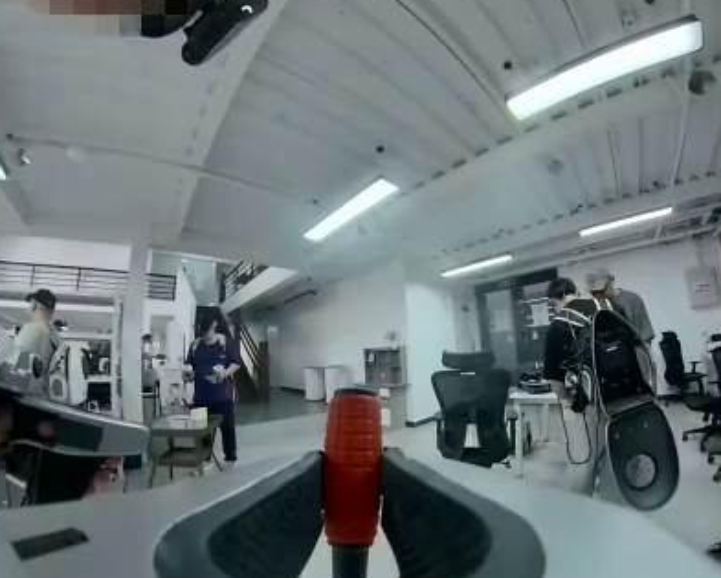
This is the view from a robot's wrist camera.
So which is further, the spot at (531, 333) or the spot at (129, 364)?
The spot at (531, 333).

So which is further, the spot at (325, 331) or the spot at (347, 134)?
The spot at (325, 331).

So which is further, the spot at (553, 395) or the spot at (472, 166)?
The spot at (472, 166).

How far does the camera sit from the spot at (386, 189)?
2.05 metres.

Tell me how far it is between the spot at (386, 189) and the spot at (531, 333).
3.89 metres.

